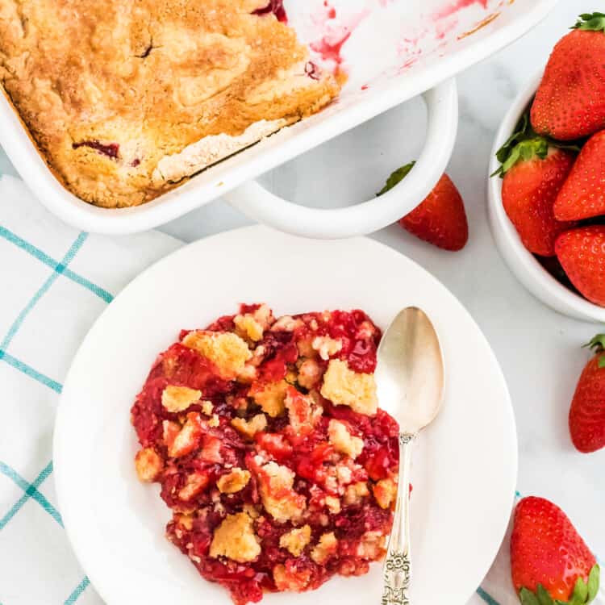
Lengthwise, the green strawberry leaf at (526,146) comes in at around 4 centimeters.
A grasp on the spoon bowl at (410,371) requires a jaw opening of about 3 centimeters.
A straight line from the baking dish handle at (373,207) to the green strawberry leaf at (526,146) would be 9 centimeters long.
At its longest, the crumbled cake topping at (220,351) measures roughly 3 centimeters.
The physical length of the spoon bowl at (410,371) comes to roughly 6 centimeters.
Lengthwise, the fresh strawberry at (532,186) comes in at around 6 centimeters.
